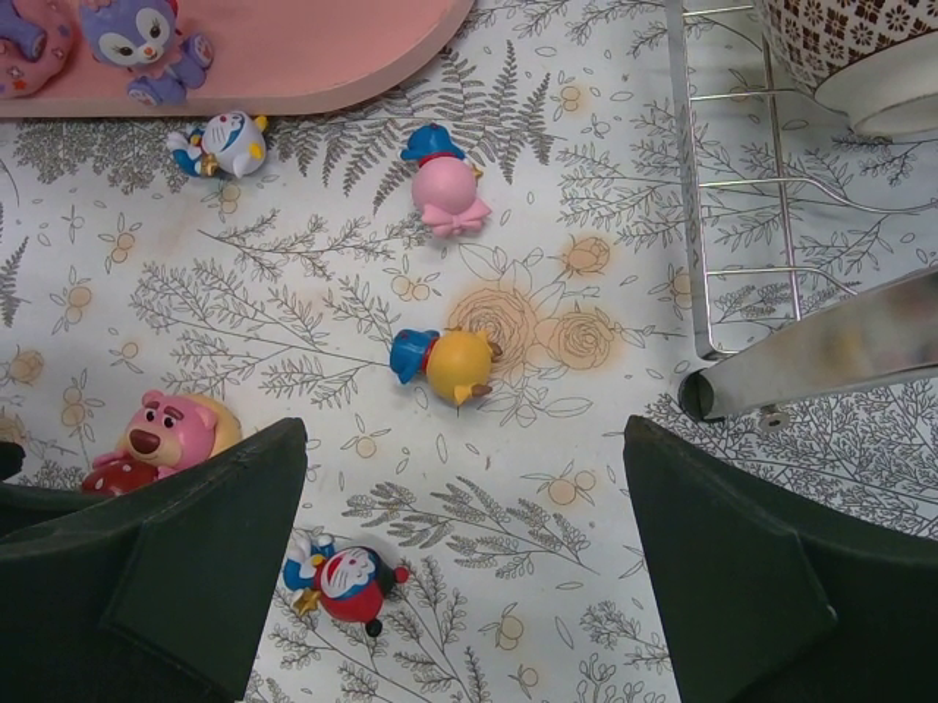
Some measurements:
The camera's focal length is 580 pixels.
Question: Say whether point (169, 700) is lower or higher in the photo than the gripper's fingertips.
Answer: lower

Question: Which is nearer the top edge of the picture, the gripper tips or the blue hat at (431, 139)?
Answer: the blue hat at (431, 139)

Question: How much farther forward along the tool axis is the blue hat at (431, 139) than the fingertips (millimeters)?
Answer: roughly 163 mm

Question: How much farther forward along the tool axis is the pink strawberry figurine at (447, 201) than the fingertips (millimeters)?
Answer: roughly 135 mm

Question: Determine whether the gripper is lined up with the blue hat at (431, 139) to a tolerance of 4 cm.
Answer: yes

